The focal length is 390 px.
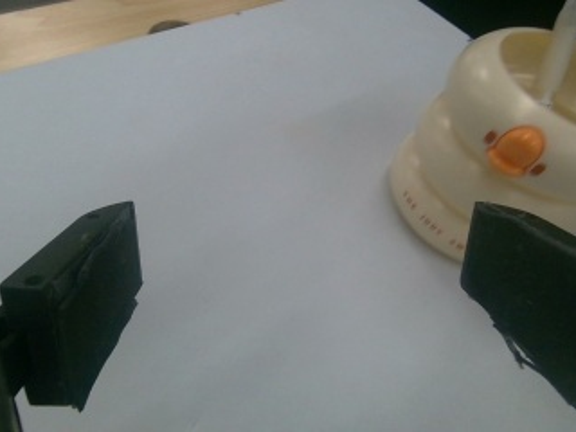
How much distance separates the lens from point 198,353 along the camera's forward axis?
176 mm

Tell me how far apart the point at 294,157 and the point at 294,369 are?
135 mm

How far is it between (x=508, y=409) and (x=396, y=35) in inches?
12.74

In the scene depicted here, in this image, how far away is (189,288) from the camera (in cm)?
19.3

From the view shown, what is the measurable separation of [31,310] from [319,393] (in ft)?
0.481

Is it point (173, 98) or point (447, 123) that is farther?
point (173, 98)

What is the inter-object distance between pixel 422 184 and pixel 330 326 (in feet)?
0.301

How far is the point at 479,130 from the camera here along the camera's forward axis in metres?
0.176

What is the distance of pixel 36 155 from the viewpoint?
21.6 cm

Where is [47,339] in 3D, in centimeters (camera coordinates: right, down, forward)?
(-3.9, 2.0, 6.1)

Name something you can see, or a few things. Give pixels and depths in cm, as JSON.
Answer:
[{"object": "pot", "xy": [522, 143], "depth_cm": 16.3}, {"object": "stick", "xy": [558, 45], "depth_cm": 19.3}]

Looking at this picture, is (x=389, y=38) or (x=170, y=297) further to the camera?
(x=389, y=38)

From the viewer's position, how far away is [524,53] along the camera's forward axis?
21.0 centimetres

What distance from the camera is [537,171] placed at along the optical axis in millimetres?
167

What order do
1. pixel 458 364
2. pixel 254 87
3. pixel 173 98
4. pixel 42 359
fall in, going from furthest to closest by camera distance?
1. pixel 254 87
2. pixel 173 98
3. pixel 458 364
4. pixel 42 359

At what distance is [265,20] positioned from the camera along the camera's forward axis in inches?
13.62

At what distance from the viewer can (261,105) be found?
28.3cm

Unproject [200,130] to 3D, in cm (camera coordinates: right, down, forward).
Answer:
(-5.8, -5.7, 25.6)
